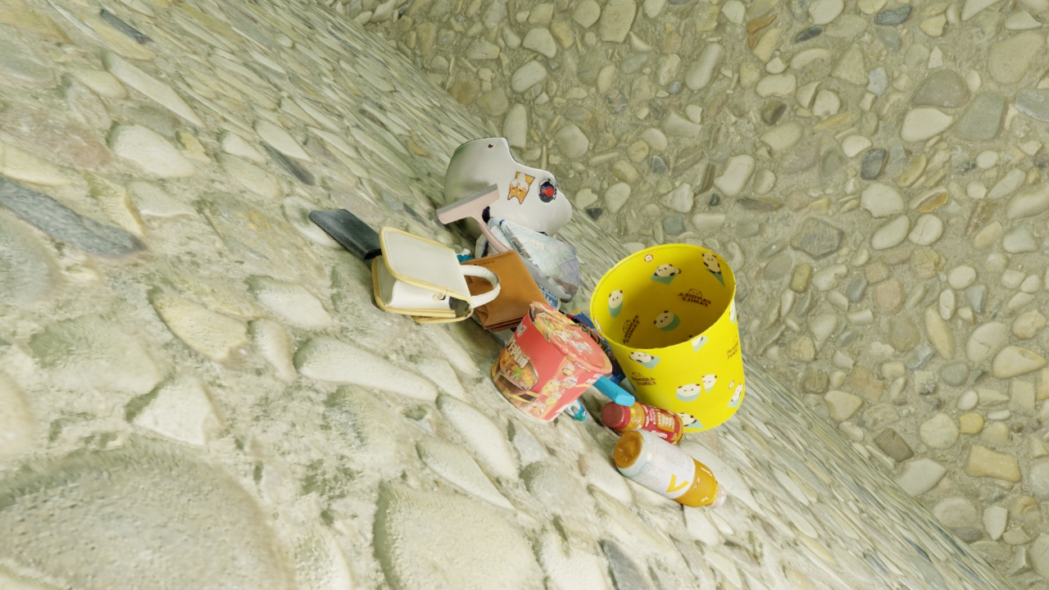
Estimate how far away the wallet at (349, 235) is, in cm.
106.7
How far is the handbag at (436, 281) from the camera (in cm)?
100.0
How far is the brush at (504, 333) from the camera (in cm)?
112.1
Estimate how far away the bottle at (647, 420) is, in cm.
116.5
